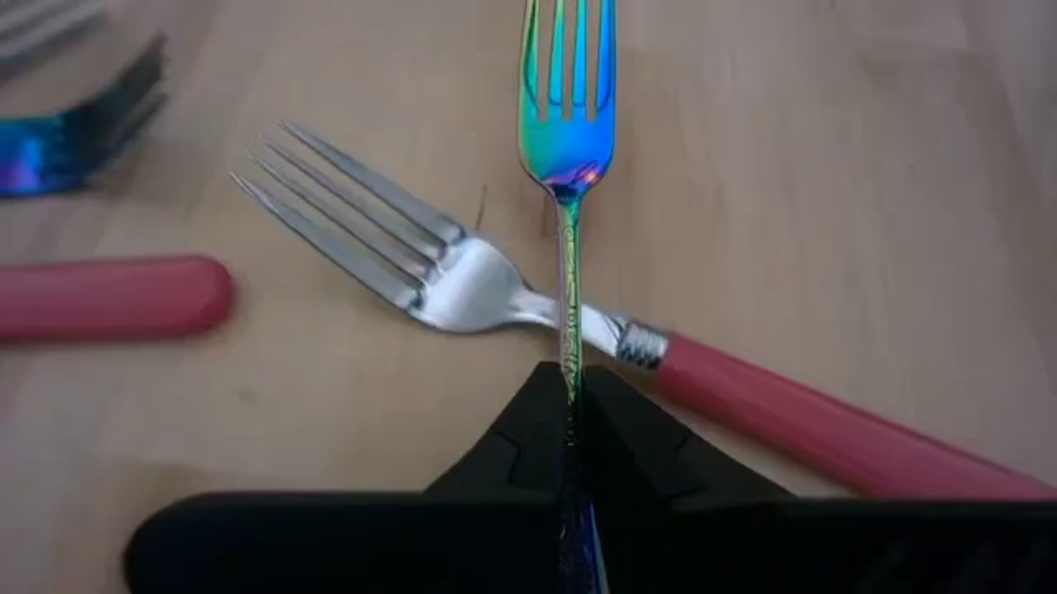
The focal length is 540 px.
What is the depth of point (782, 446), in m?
0.116
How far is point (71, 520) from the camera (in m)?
0.107
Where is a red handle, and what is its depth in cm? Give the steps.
Position in the image: (867, 452)
Endpoints: (837, 479), (865, 410)
Size in the image = √((865 - 837)² + (479 - 410)²) = 74 px
Real size ≈ 1.6 cm
Distance = focal length × real size / size in the image = 540 × 1.6 / 74 = 11.7 cm
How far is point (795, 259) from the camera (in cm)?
14.3
